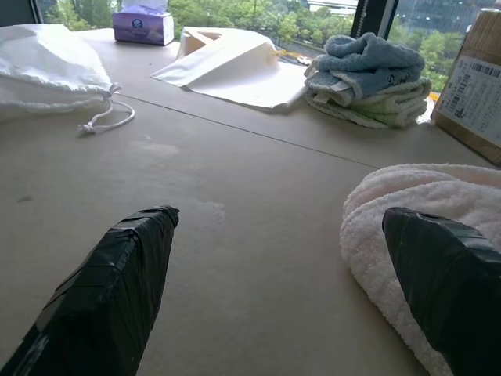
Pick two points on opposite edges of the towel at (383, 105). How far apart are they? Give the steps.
Physical size ≈ 14.6 cm
Edges: (323, 111), (426, 101)
Apparent size = √((426 − 323)² + (111 − 101)²) = 103 px
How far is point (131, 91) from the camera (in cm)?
42.2
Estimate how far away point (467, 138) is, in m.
0.383
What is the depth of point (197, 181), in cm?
25.7
